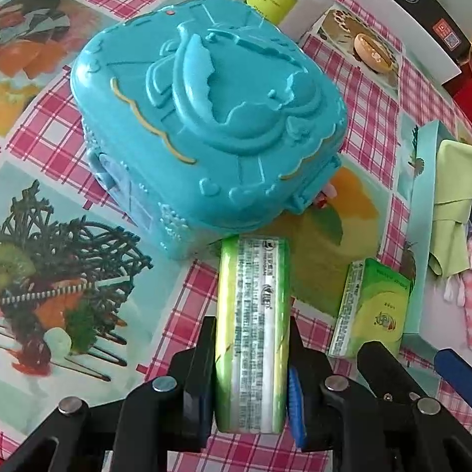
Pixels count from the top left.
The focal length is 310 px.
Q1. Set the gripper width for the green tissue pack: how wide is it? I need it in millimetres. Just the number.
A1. 22

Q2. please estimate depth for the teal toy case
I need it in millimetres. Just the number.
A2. 71

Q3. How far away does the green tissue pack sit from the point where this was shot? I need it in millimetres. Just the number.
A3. 91

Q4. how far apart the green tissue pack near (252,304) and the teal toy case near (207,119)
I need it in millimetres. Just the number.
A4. 54

